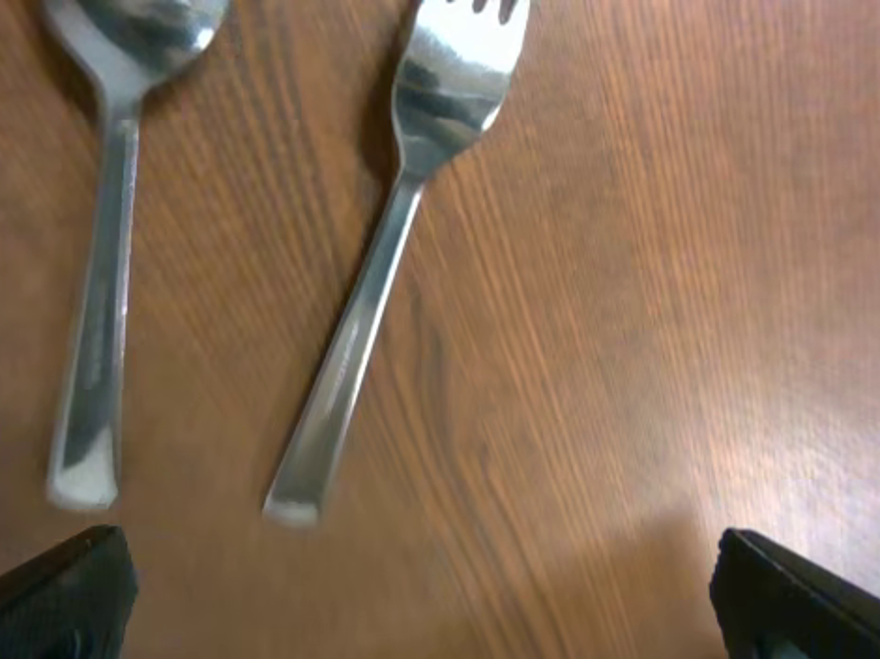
(1) Versus the thin steel handle located at x=315, y=448, is the utensil located at x=132, y=40 further right or further left in the image?
Solution: Left
(2) Is the gap between the gripper fingertips and the metal fork located at x=465, y=43 larger than 0.05 metres, measured in a straight line? Yes or no?
Solution: Yes
(3) Judging by the image, which way, down or up, should the metal fork located at x=465, y=43 go to reach the thin steel handle located at x=315, y=448?
Solution: Down
(4) Would 0.2 metres of travel straight ahead put the fingertips short of the thin steel handle located at x=315, y=448? Yes or no?
Solution: No
(5) In this wrist-camera image, is the utensil located at x=132, y=40 farther from the camera than the thin steel handle located at x=315, y=448 or closer to it?
Solution: Closer
(6) If you start at the utensil located at x=132, y=40 and move toward the thin steel handle located at x=315, y=448 in the picture, do you go down or up?
Solution: Down
